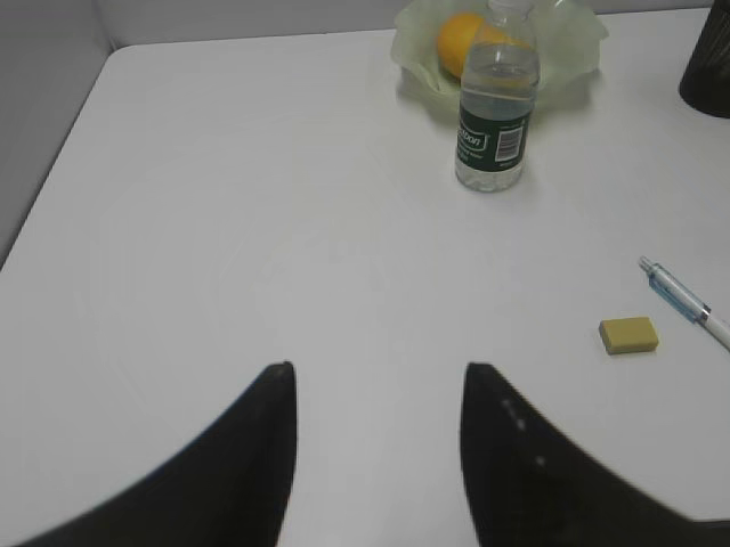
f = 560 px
From the viewpoint of this photo, the point at (134, 62) is 66.2 cm away.
The camera is separated from the point at (254, 41) by 67.9 cm.
Looking at the point at (160, 86) and the point at (586, 235), the one further back is the point at (160, 86).
The depth of the point at (452, 300) is 41.9 cm.
From where the picture was taken, the point at (176, 152) is about 54.9 cm away.
As far as I can tell, the point at (237, 357) is 39.7 cm from the camera.
The distance of the point at (452, 300) from the point at (160, 86) is about 42.1 cm.
A string stretched from the point at (176, 152) to the point at (134, 62) would measure 18.9 cm.
